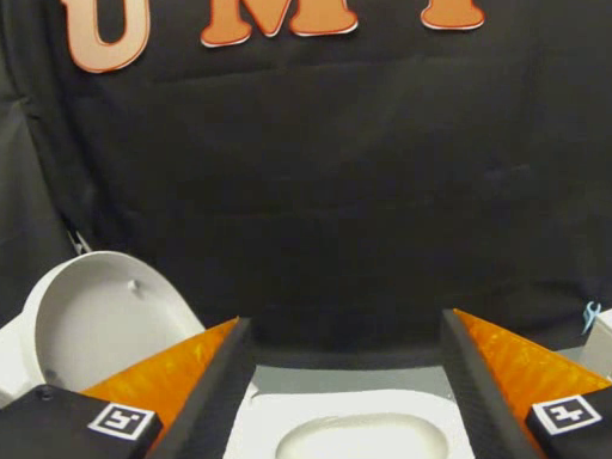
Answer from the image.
| true distance the point at (x=128, y=177) to the point at (x=232, y=65) | 50.6 cm. |
| estimated depth of the point at (x=232, y=65) | 85.5 cm. |
| the point at (x=128, y=177) camera range | 107.0 cm. |
| the booth wall at (x=589, y=116)–the point at (x=150, y=123) distance | 124.2 cm. |
| nearer of the point at (x=402, y=249) and the point at (x=158, y=285) | The point at (x=158, y=285). |
| measured depth of the booth wall at (x=589, y=116) | 82.0 cm. |
| more remote of the point at (x=150, y=123) and the point at (x=138, y=307) | The point at (x=150, y=123). |
